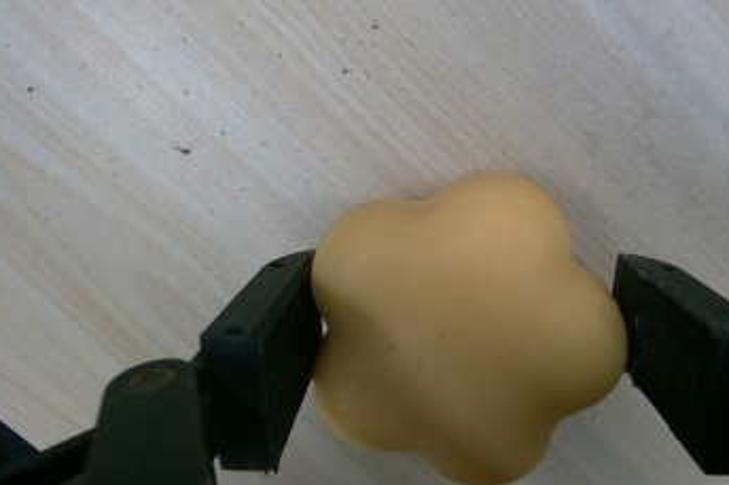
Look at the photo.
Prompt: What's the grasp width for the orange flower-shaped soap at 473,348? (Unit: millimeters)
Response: 52 millimeters.

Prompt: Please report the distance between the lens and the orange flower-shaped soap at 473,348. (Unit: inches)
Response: 2.8 inches.

